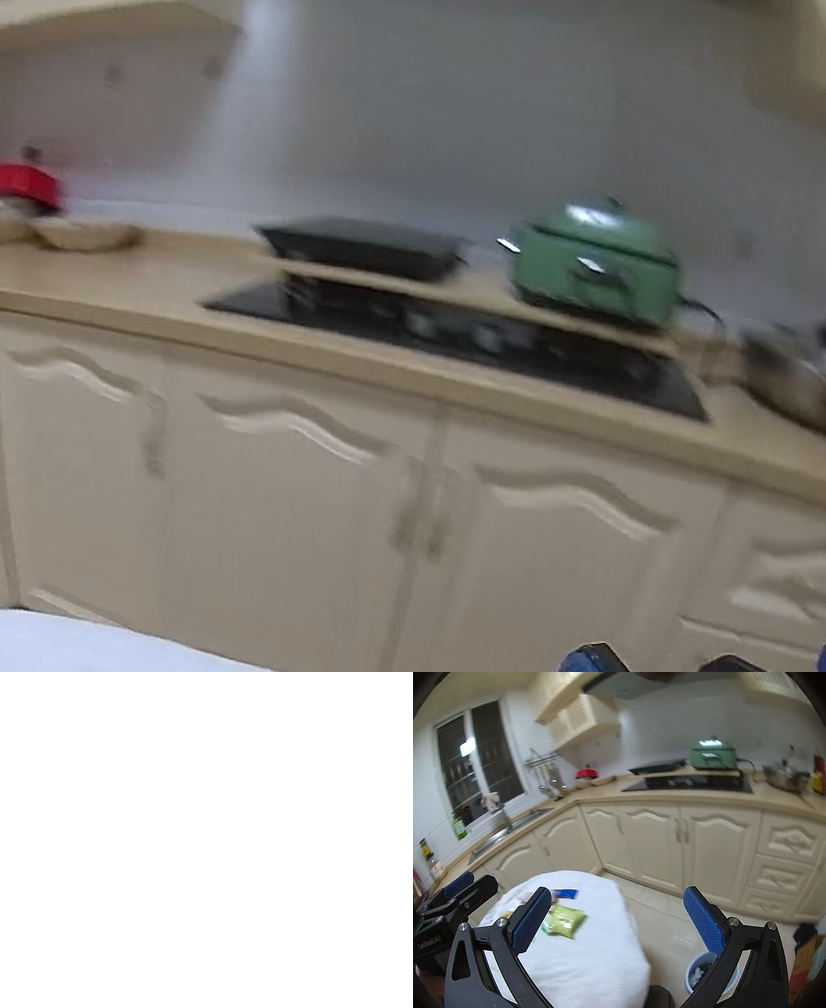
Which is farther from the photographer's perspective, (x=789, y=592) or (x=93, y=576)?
(x=93, y=576)

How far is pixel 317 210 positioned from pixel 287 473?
66.9 cm

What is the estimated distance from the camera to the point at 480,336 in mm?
1081

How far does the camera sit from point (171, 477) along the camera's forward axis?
3.636 feet

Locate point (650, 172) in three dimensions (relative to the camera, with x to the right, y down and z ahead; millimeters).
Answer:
(507, -353, 1370)

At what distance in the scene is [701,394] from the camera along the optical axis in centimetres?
105.7

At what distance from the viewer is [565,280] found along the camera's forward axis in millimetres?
1014

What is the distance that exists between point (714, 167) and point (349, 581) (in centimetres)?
110.4

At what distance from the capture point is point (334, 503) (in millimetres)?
1056

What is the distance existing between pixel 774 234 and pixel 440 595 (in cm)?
102.8

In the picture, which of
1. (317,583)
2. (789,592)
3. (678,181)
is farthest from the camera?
(678,181)

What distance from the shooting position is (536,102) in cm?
138.1

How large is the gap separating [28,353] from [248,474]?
18.52 inches

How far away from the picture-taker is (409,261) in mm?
1071

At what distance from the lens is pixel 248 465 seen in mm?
1072

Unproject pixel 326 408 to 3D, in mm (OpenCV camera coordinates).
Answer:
(-129, 109, 1021)

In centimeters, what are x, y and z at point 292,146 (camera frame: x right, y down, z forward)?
(-25.2, -42.7, 148.8)

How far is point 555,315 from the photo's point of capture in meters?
1.05

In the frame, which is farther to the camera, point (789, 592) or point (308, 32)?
point (308, 32)

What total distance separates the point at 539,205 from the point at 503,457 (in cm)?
65.1

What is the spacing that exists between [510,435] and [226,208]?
914 mm

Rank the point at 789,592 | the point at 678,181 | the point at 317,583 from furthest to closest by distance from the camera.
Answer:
the point at 678,181 > the point at 317,583 > the point at 789,592

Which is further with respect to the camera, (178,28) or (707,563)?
(178,28)
